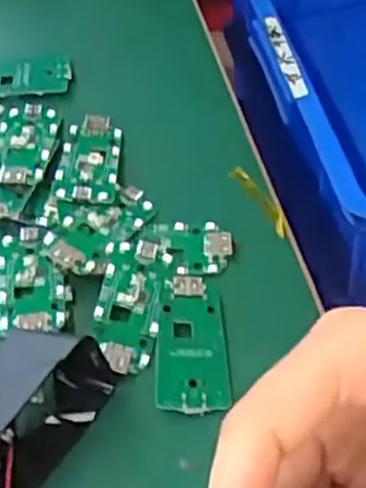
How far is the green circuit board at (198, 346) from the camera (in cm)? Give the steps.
Edge pixels: (182, 278), (187, 416)
True size ~ 6.2 cm
Apparent size = sqrt((187 - 182)**2 + (416 - 278)**2) = 138 px
Focal length ~ 740 px
Distance from the camera = focal length * true size / apparent size = 740 * 6.2 / 138 = 33.2 cm
